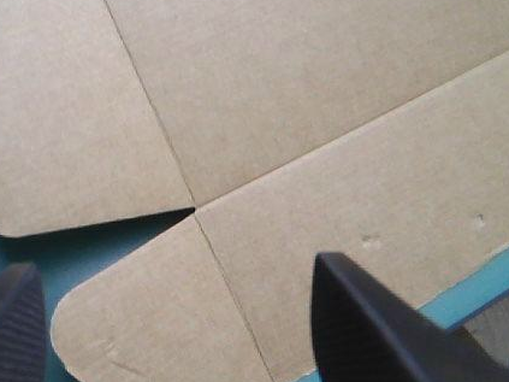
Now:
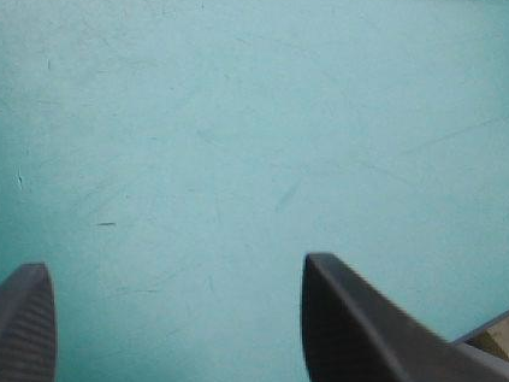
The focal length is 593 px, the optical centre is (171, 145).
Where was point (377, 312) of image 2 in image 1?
on the gripper
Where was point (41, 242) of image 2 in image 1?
hidden
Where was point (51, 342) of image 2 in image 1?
on the gripper
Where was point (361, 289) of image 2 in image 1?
on the gripper
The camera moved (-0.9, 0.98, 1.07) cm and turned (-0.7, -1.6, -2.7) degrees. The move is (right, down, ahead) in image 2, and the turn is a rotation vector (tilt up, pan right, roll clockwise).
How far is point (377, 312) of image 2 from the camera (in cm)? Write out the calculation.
Same point in image 1: it moves with the camera, so can't triangulate
Estimated depth ≈ 9.1 cm
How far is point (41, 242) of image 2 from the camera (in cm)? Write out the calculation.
Same point in image 1: hidden, so can't triangulate
Estimated depth ≈ 29.8 cm
